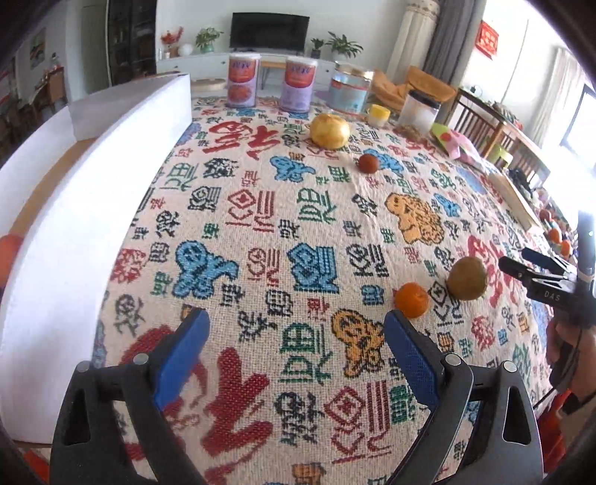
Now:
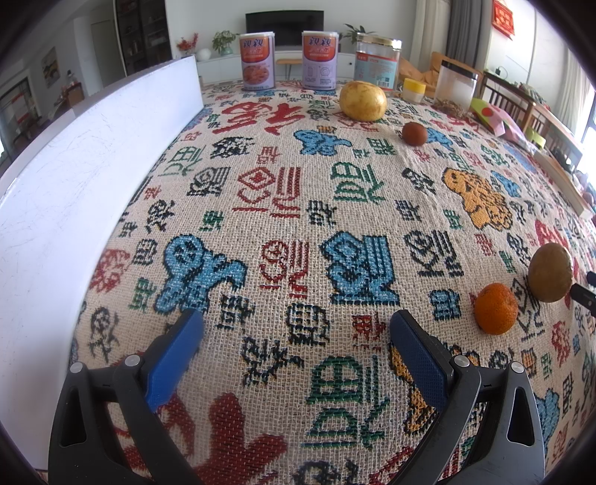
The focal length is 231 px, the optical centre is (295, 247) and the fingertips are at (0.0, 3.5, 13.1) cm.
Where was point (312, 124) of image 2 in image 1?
[285, 150]
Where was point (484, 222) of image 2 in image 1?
[414, 238]
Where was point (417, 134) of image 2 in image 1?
[370, 164]
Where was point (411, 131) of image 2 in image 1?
[364, 162]
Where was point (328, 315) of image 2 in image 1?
[292, 297]
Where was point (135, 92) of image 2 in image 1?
[141, 114]
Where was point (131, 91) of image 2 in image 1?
[138, 114]
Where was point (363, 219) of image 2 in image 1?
[318, 235]
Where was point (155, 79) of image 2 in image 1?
[157, 100]
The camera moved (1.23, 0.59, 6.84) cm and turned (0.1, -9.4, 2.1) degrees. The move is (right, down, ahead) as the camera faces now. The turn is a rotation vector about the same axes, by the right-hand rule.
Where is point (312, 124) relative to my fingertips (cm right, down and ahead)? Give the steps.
Same point in image 1: (285, 150)
Lens distortion: too large to triangulate
Depth ~ 24.8 cm
Right of the camera ~ 2.1 cm
Down from the camera ~ -14.7 cm
Offset = (right, down, depth) - fingertips = (2.1, -14.7, 24.8) - (0.0, 3.5, 13.1) = (2.1, -18.2, 11.7) cm
Is that point where the fingertips would close? no
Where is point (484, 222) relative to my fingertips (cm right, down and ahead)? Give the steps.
Same point in image 1: (414, 238)
Lens distortion: too large to triangulate
Depth ~ 15.4 cm
Right of the camera ~ 16.9 cm
Down from the camera ~ -2.2 cm
Offset = (right, down, depth) - fingertips = (16.9, -2.2, 15.4) - (0.0, 3.5, 13.1) = (16.9, -5.7, 2.3) cm
Is that point where the fingertips would close? no
